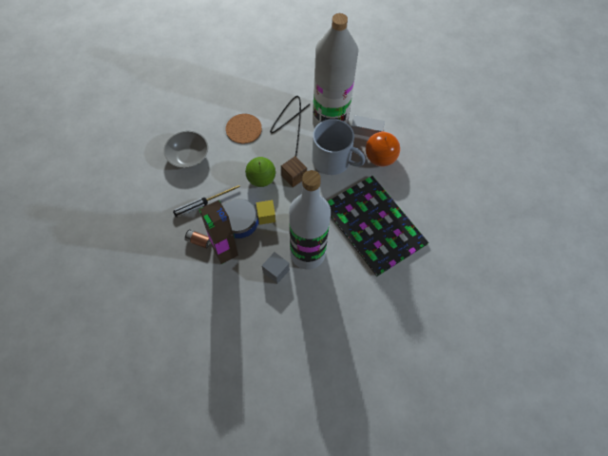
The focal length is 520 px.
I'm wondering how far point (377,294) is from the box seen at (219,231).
35.0 cm
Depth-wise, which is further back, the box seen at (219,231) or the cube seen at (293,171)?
the cube
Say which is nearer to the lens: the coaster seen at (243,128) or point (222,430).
point (222,430)
